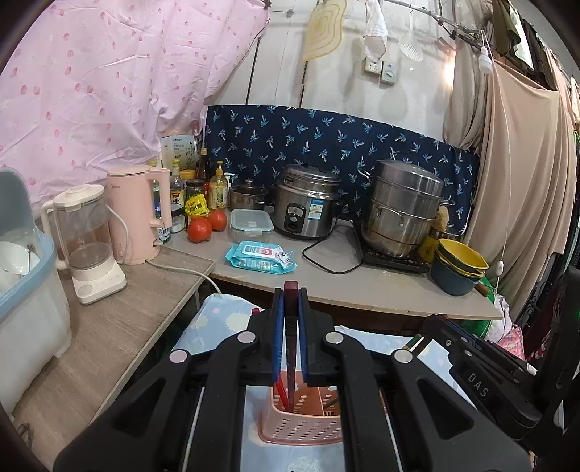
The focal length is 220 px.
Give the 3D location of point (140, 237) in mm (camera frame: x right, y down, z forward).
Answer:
(-387, 7, 483)

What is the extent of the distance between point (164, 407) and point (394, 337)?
22.57 inches

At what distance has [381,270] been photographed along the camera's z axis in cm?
74.8

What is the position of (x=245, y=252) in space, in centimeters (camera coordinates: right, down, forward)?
(-13.0, 5.0, 63.3)

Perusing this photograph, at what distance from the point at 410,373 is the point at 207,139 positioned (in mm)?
1226

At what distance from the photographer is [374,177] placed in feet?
2.439

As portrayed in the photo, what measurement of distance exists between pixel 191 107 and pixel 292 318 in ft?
3.451

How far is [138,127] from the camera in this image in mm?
579

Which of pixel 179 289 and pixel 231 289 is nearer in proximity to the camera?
pixel 179 289

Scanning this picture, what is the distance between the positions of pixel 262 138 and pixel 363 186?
54.5cm

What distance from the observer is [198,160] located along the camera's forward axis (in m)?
1.056

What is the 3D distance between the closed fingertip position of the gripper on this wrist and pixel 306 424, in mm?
193

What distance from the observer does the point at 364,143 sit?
936 mm

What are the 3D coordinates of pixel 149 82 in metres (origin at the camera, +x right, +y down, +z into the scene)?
(-0.501, -0.542, 0.530)

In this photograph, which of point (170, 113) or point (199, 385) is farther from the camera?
point (170, 113)

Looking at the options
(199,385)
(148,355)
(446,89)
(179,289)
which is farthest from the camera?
(446,89)

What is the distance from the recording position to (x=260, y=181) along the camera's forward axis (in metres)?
1.122

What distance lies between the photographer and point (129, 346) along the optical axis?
282mm

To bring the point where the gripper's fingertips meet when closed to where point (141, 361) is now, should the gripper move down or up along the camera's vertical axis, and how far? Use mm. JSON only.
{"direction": "down", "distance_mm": 183}

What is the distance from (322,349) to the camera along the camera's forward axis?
76 millimetres

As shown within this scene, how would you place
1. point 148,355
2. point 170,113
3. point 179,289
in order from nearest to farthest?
point 148,355
point 179,289
point 170,113

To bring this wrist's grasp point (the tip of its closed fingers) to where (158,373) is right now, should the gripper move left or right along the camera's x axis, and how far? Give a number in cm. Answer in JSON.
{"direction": "left", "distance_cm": 4.3}

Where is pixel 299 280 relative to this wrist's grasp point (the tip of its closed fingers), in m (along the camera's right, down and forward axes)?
(0.024, 0.092, 0.494)

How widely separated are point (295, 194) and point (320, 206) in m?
0.101

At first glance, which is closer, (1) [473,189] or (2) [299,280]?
(2) [299,280]

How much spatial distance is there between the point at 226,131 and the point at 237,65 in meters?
0.404

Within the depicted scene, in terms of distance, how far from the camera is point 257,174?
1.110 metres
